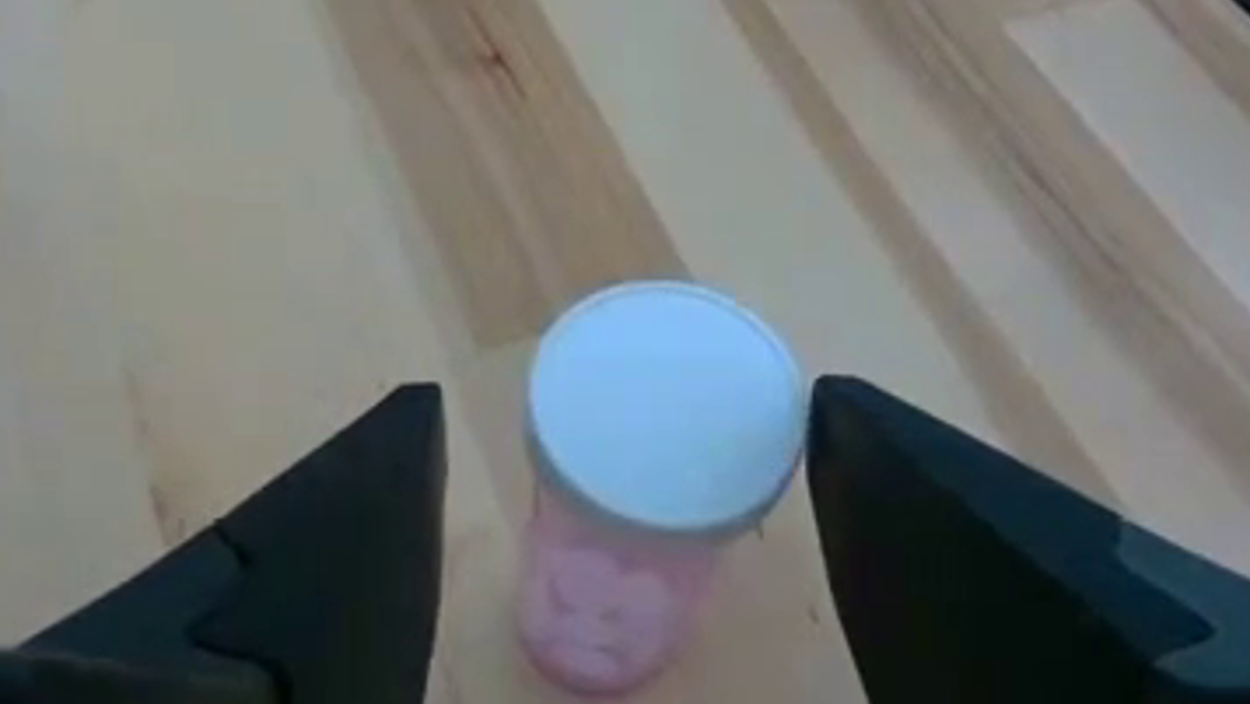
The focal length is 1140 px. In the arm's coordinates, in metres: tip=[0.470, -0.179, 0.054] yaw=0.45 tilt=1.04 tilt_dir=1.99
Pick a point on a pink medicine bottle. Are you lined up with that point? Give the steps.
Pink medicine bottle: pixel (663, 383)
Going straight down, the gripper lands at: (627, 432)
Gap right in the picture ≈ 0.004 m
Gap up in the picture ≈ 0.003 m
Picture right, in the arm's axes = (cos(yaw), sin(yaw)) = (cos(0.45), sin(0.45)) = (0.900, 0.435)
Picture up, in the arm's axes = (-sin(yaw), cos(yaw)) = (-0.435, 0.900)
Move = gap right · picture right + gap up · picture up = 0.004 · (0.900, 0.435) + 0.003 · (-0.435, 0.900) = (0.002, 0.004) m
Goal = tip + move = (0.470, -0.179) + (0.002, 0.004) = (0.472, -0.175) m
Distance to move = √(0.002² + 0.004²) = 0.004 m
Lined up (within 0.02 m)? 0.004 < 0.02, so yes
